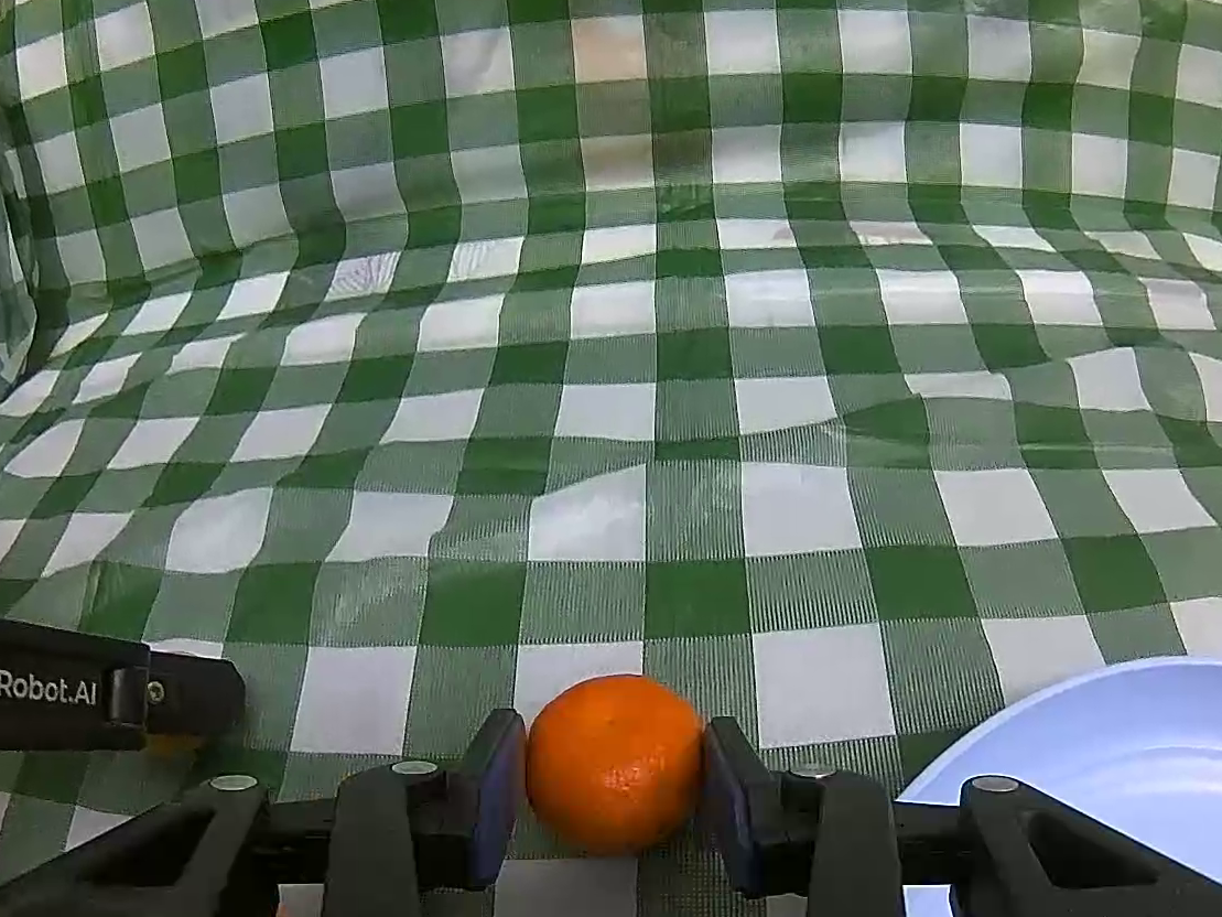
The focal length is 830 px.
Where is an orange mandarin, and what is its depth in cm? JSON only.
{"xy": [615, 758], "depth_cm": 13.5}
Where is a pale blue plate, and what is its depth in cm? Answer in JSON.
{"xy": [1206, 772], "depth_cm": 15.7}
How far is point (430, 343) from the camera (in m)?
0.316
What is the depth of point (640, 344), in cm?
30.1
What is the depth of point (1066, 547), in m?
0.214
